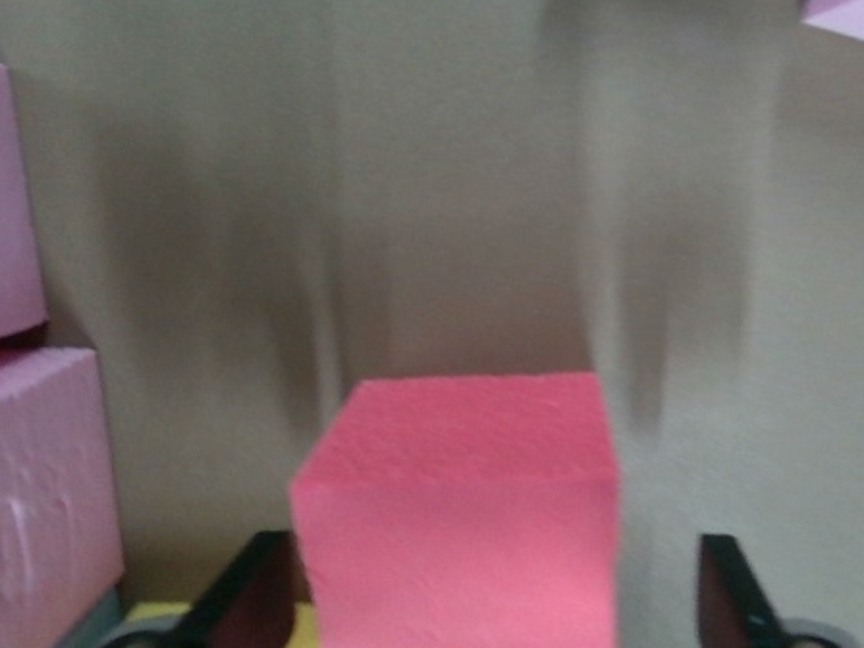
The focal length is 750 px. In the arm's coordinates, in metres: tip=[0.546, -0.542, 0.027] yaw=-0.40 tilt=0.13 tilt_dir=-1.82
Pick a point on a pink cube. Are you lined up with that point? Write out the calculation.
Pink cube: at (20, 537)
Where the gripper would land: (495, 582)
Offset right in the picture ≈ -0.102 m
Offset up in the picture ≈ 0.015 m
Picture right, in the arm's axes = (cos(yaw), sin(yaw)) = (cos(-0.40), sin(-0.40)) = (0.921, -0.389)
Picture up, in the arm's axes = (-sin(yaw), cos(yaw)) = (0.389, 0.921)
Move = offset right · picture right + offset up · picture up = -0.102 · (0.921, -0.389) + 0.015 · (0.389, 0.921) = (-0.088, 0.053) m
New position = tip + move = (0.546, -0.542) + (-0.088, 0.053) = (0.458, -0.489) m
Length of the move = √((-0.088)² + 0.053²) = 0.103 m
Lined up (within 0.02 m)? 0.103 ≥ 0.02, so no
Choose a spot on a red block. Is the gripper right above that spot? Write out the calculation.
Red block: at (456, 498)
Where the gripper would land: (495, 582)
Offset right in the picture ≈ -0.004 m
Offset up in the picture ≈ 0.037 m
Picture right, in the arm's axes = (cos(yaw), sin(yaw)) = (cos(-0.40), sin(-0.40)) = (0.921, -0.389)
Picture up, in the arm's axes = (-sin(yaw), cos(yaw)) = (0.389, 0.921)
Move = offset right · picture right + offset up · picture up = -0.004 · (0.921, -0.389) + 0.037 · (0.389, 0.921) = (0.011, 0.036) m
New position = tip + move = (0.546, -0.542) + (0.011, 0.036) = (0.557, -0.506) m
Length of the move = √(0.011² + 0.036²) = 0.038 m
Lined up (within 0.02 m)? 0.038 ≥ 0.02, so no
